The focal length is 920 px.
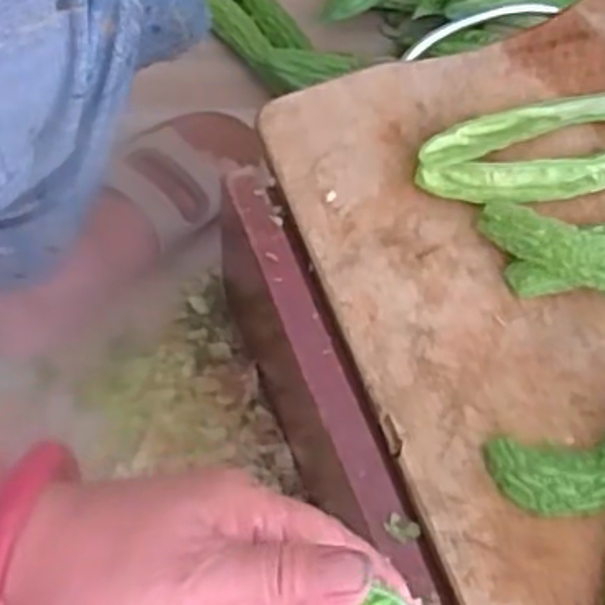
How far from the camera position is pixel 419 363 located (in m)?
0.484

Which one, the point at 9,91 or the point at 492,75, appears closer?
the point at 9,91

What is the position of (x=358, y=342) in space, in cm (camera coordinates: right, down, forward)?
(2.9, 2.0, 48.4)

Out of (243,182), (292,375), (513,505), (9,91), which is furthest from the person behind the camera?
(292,375)

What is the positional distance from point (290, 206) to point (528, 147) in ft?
0.442

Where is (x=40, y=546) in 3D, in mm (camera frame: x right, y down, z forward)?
(-78, 72, 276)

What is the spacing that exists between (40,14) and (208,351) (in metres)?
0.395

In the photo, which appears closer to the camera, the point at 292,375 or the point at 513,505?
the point at 513,505

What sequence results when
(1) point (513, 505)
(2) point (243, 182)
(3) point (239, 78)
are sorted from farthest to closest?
(3) point (239, 78), (2) point (243, 182), (1) point (513, 505)

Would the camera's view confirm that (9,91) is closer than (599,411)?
Yes

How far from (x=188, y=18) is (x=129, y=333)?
25.8 cm

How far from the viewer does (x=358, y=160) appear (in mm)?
508

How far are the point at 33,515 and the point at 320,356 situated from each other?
0.756ft

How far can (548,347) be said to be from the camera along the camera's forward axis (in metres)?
0.493

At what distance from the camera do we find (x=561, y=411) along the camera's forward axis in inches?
19.02

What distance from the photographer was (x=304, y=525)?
30.0 cm

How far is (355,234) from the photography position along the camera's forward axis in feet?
1.643

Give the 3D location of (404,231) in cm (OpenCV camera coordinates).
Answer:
(5.5, -3.9, 50.3)

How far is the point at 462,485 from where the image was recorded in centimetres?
46.9

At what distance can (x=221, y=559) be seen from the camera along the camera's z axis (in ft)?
0.909

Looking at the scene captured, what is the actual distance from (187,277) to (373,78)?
0.838 feet

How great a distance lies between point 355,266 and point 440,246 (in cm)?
4.9

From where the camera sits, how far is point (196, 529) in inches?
11.07
